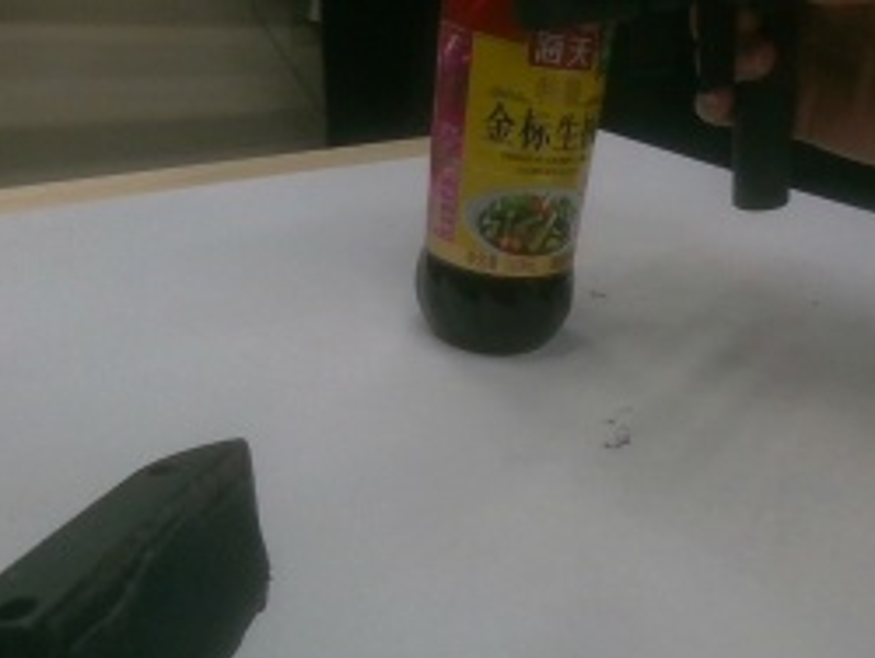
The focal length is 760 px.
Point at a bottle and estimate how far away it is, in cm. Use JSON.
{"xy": [516, 96], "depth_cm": 25.1}
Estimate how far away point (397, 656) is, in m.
0.177
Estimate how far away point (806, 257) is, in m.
0.476
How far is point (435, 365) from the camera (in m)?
0.295
